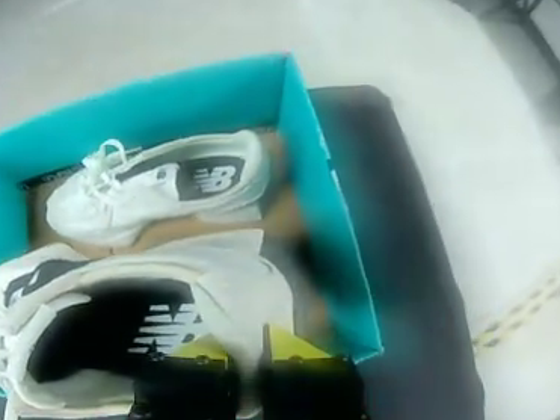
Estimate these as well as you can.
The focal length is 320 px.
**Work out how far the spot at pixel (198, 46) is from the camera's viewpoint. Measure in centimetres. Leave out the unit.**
132.0

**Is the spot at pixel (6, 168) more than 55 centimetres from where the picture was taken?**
No.

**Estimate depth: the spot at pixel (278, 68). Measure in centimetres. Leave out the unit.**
30.3

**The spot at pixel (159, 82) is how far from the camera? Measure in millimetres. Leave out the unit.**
273

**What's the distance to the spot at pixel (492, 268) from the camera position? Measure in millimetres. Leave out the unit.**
1179

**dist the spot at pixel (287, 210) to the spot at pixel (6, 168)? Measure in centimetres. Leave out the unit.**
38.5

